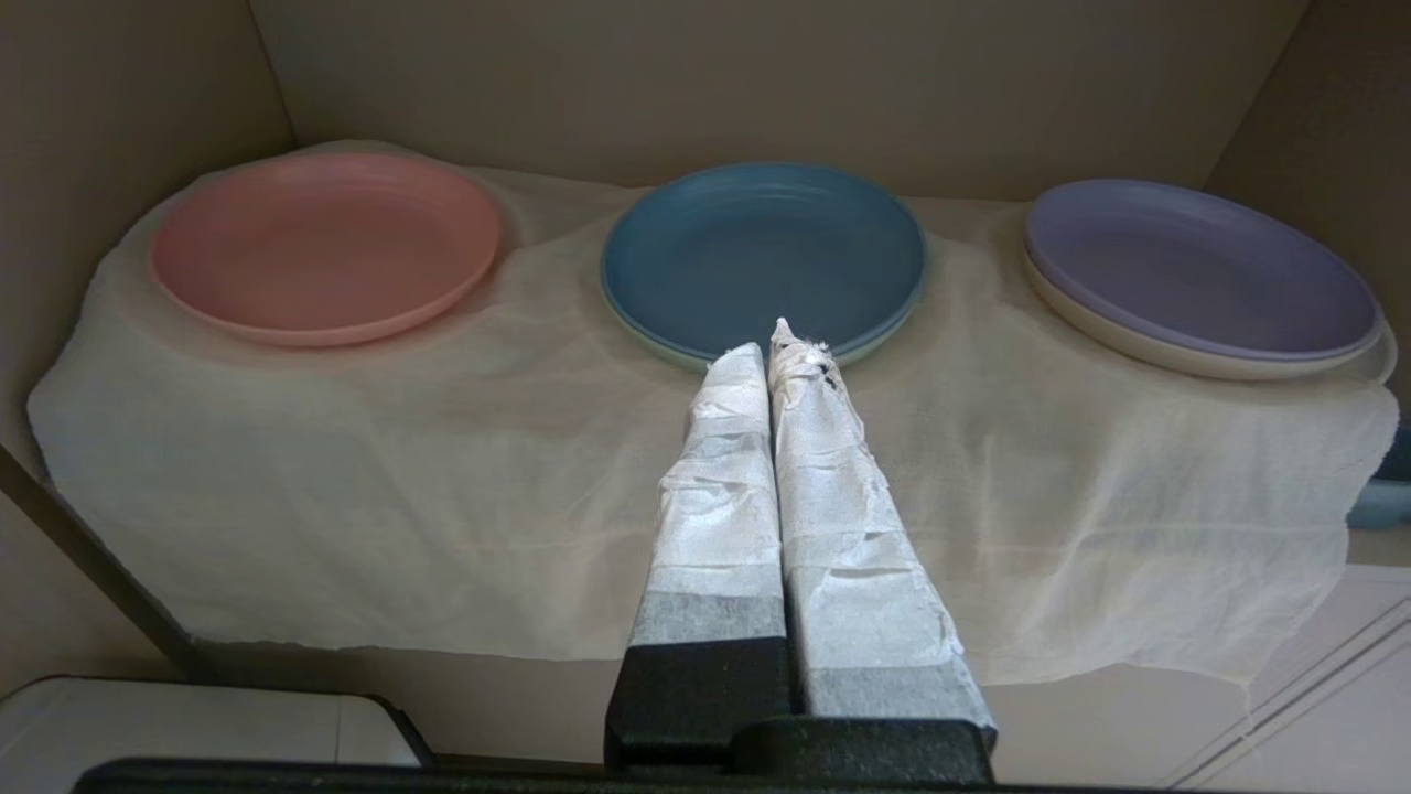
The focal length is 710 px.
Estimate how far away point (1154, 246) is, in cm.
44.9
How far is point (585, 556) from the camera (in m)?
0.37
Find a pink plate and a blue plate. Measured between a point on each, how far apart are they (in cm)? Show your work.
Pink plate: at (331, 246), depth ~ 42.9 cm
Blue plate: at (766, 240), depth ~ 44.8 cm
Gap across the image ~ 26.7 cm
Depth gap = 44.8 - 42.9 = 1.9 cm
Total distance = sqrt(gap across the image**2 + depth gap**2) = sqrt(26.7**2 + 1.9**2) = 26.8 cm
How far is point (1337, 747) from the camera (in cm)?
55.1
